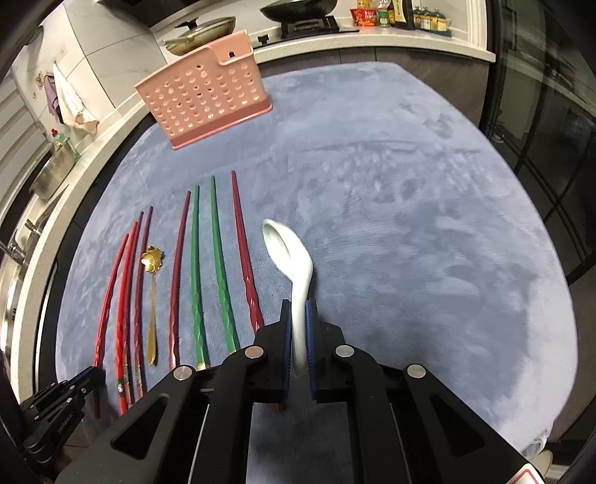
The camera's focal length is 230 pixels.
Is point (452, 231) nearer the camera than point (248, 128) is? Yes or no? Yes
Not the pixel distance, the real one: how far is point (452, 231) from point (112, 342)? 13.6 inches
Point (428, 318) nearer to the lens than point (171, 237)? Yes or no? Yes
